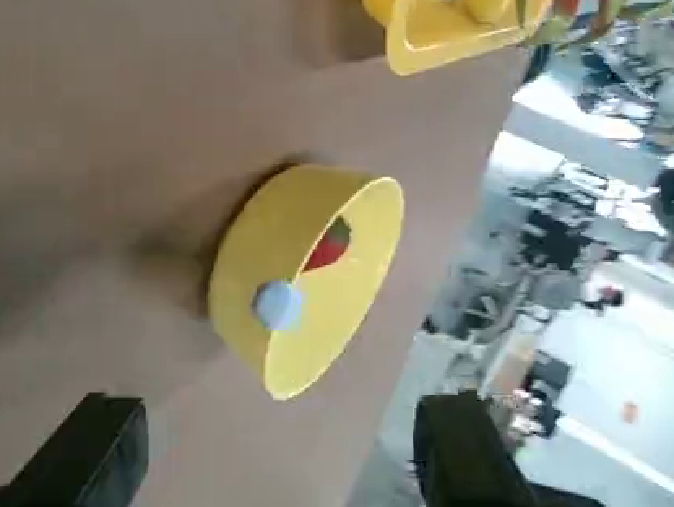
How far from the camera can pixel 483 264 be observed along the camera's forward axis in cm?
543.6

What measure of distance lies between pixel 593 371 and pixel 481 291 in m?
1.69

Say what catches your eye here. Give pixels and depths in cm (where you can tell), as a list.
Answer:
- yellow bowl [291, 355]: 32.9 cm
- strawberry [325, 251]

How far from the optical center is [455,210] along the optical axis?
64.6 cm

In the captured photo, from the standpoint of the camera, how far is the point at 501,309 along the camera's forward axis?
5.27 meters

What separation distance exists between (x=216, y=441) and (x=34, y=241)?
0.778 ft

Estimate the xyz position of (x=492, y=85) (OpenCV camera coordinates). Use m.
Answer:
(0.136, -0.148, 0.542)

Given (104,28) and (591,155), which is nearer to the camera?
(104,28)

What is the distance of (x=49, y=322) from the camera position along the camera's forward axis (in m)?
0.22

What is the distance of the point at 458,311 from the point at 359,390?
4.75 metres

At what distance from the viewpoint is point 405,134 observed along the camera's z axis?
1.376ft

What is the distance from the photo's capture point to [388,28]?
260 mm

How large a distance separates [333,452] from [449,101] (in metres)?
0.41

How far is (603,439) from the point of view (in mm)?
5825

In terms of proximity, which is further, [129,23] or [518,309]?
[518,309]

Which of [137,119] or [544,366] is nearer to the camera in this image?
[137,119]

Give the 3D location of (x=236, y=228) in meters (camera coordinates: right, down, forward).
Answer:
(-0.045, -0.011, 0.278)

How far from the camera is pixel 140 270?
24.6 centimetres
